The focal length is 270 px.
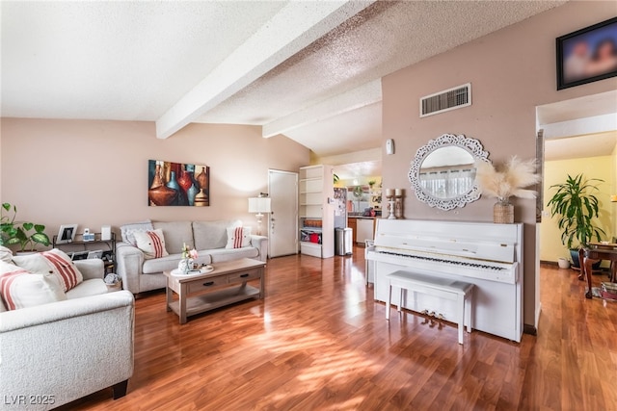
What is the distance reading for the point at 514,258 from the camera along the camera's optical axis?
2.28 m

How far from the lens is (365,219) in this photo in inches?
299

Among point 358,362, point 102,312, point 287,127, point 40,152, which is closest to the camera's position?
point 102,312

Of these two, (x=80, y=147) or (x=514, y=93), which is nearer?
(x=514, y=93)

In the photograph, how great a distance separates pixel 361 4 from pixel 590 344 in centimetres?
319

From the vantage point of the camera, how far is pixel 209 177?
16.8 feet

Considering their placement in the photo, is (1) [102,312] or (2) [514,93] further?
(2) [514,93]

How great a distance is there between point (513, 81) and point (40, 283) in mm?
3915

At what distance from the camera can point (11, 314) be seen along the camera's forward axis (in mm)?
1359

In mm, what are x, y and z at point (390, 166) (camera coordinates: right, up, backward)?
(1020, 477, -3311)

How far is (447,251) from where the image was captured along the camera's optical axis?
8.50ft

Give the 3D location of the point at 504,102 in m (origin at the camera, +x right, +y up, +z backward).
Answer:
(1.84, 0.96, -2.50)

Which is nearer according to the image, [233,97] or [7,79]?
[7,79]

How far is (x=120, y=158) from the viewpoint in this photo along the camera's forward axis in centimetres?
414

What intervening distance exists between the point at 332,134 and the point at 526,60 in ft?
11.8

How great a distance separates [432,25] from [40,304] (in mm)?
3563

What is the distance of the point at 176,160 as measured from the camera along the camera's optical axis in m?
4.71

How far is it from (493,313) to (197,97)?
150 inches

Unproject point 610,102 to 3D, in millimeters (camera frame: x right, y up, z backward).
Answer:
(2505, 855, -2217)

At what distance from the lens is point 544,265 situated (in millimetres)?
5055

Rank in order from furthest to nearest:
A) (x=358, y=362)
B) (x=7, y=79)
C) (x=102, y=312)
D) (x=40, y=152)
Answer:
1. (x=40, y=152)
2. (x=7, y=79)
3. (x=358, y=362)
4. (x=102, y=312)

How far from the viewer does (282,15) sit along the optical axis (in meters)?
2.00

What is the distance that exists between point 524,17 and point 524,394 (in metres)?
2.97
